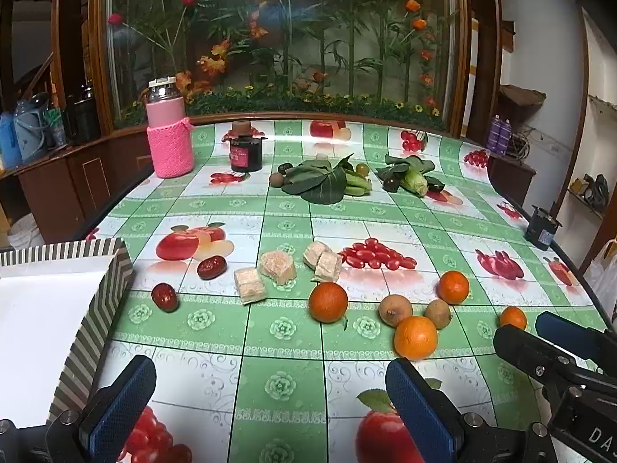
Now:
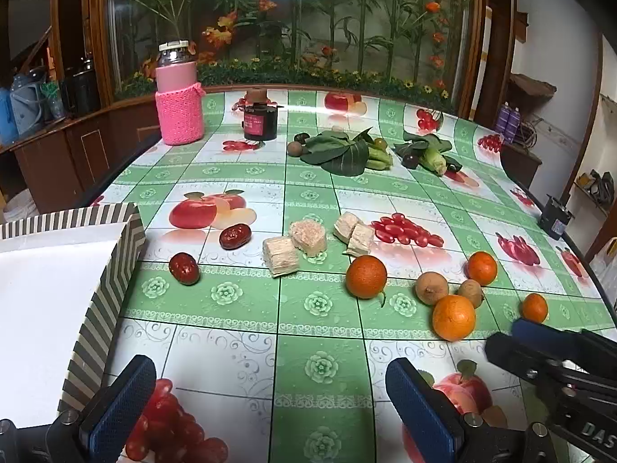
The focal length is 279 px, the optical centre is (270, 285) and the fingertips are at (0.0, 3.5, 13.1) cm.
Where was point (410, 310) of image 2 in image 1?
[373, 332]
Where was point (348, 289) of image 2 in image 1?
[311, 314]
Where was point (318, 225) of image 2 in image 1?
[286, 255]
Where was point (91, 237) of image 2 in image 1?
[85, 267]
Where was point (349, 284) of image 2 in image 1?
[311, 310]
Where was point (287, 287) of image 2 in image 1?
[256, 313]
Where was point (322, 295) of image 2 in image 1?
[287, 320]
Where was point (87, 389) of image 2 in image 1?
[77, 398]
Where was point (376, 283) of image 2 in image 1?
[336, 308]
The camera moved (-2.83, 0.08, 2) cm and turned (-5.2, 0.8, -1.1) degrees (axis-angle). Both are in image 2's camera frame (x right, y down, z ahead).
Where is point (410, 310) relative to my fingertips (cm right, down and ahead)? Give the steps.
Same point in image 1: (373, 332)
Lens distortion: too large to triangulate
Depth by eye ≈ 19.6 cm
Right of the camera ≈ 10.8 cm
Down from the camera ≈ 2.0 cm
Offset = (right, down, depth) - fingertips = (10.8, 2.0, 19.6) - (0.0, 3.5, 13.1) = (10.8, -1.5, 6.5) cm
Between the fingers? no
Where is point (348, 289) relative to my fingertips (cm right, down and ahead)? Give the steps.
Same point in image 1: (311, 314)
Lens distortion: small
With the camera's turn undone = (311, 314) rotated by (5.2, -0.8, 1.1) degrees = (306, 289)
Shift in x = 306 - 348 = -42 px
Pixels from centre = 306 - 270 = 36 px
Depth = (focal length × move right - pixels from centre × move ahead) / shift = (279 × (-2.83) - 36 × 2) / (-42) = (-789.57 - 72) / (-42) = -861.57 / (-42) = 20.5 cm
Right of the camera ≈ 5.9 cm
Down from the camera ≈ 0.4 cm
Offset = (right, down, depth) - fingertips = (5.9, 0.4, 20.5) - (0.0, 3.5, 13.1) = (5.9, -3.1, 7.4) cm
Between the fingers? no
